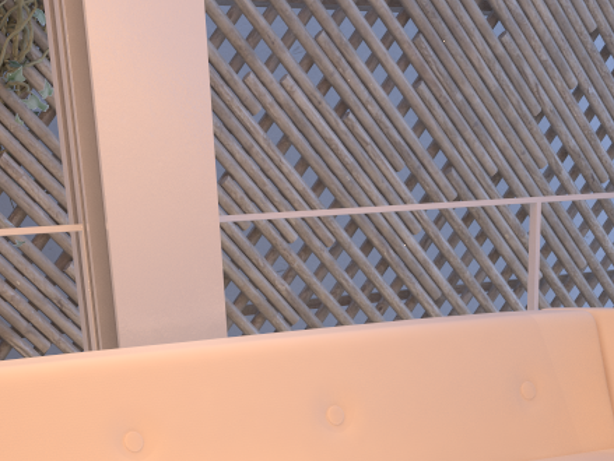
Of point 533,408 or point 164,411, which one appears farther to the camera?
point 533,408

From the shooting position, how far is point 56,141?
10.4 feet

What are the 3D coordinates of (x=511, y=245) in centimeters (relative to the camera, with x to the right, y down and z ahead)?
(65, 5, 402)

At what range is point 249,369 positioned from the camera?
1.20 m

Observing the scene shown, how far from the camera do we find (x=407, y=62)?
12.7ft

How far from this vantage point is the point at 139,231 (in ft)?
5.10

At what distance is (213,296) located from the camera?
1.60m

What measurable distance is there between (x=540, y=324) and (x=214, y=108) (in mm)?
2166

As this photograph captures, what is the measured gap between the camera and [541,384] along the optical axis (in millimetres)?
1350

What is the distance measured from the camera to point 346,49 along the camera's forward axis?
3680 millimetres

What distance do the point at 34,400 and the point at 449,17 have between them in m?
2.94

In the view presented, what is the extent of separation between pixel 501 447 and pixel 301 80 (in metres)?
2.38

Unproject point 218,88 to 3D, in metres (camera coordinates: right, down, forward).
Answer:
(-0.23, -0.34, 3.45)

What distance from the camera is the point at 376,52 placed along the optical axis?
147 inches

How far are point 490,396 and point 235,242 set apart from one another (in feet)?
7.19

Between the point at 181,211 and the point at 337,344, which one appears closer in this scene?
the point at 337,344

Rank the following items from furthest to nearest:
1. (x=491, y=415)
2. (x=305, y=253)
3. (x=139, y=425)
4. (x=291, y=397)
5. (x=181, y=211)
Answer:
(x=305, y=253) > (x=181, y=211) > (x=491, y=415) > (x=291, y=397) > (x=139, y=425)

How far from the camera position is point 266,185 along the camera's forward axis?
3.51 m

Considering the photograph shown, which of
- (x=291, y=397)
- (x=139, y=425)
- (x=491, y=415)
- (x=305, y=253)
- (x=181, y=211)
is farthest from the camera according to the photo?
(x=305, y=253)

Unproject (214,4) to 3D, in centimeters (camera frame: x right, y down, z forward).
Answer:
(-24, -52, 345)

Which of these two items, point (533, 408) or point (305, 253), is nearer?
point (533, 408)

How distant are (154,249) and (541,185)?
2.69m

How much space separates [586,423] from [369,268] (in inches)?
92.6
